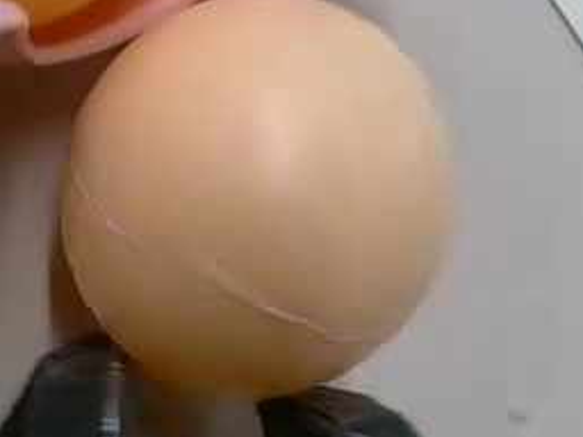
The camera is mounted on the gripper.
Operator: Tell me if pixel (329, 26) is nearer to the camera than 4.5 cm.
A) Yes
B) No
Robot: B
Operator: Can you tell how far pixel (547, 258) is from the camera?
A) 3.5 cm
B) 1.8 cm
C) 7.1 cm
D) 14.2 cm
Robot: D
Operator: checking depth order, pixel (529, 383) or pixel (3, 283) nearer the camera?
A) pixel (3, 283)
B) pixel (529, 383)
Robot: A
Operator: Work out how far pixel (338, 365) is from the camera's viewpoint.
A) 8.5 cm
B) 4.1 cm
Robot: A
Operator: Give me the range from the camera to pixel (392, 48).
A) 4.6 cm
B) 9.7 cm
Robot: B
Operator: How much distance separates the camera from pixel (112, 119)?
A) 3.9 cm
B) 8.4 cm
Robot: B
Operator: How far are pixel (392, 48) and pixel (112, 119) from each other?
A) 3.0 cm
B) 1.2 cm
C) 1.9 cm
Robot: A
